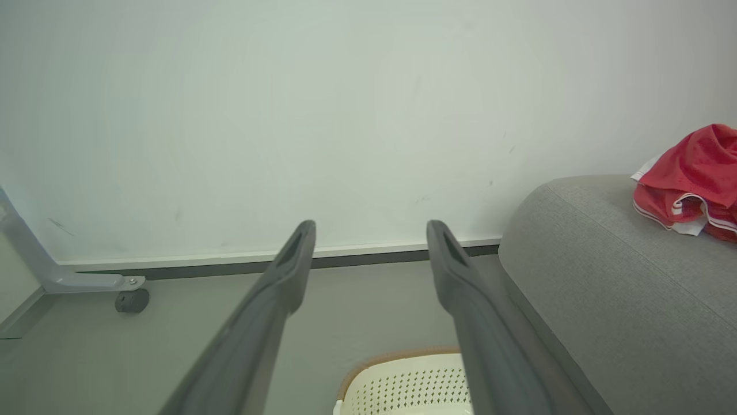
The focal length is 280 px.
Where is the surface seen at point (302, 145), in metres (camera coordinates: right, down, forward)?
(-0.147, -0.158, 0.592)

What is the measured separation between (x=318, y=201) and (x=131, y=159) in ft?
1.279

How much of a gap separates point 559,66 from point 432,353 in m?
0.661

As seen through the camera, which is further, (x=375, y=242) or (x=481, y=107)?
(x=375, y=242)

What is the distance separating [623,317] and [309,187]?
24.44 inches

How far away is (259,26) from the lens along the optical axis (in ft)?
1.543

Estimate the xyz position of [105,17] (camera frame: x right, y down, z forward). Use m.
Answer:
(-0.438, -0.332, 0.418)

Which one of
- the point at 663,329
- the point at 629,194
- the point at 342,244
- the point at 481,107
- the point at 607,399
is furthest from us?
the point at 342,244

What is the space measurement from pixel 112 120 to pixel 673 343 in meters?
0.974

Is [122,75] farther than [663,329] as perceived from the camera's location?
Yes

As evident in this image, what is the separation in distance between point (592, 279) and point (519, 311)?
23.3 cm

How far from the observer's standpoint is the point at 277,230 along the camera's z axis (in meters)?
0.689

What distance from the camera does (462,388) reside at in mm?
479

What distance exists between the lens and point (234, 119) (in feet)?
1.772

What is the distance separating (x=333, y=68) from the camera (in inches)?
20.75

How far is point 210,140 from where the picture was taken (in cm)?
55.2

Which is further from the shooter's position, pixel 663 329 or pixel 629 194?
pixel 629 194

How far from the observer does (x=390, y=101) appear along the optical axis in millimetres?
579

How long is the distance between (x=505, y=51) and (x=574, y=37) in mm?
164

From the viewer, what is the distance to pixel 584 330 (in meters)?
0.469

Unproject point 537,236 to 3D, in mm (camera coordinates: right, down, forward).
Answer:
(345, 35, 572)

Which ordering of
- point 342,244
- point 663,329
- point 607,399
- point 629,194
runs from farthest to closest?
point 342,244, point 629,194, point 607,399, point 663,329

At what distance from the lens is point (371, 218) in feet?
2.369
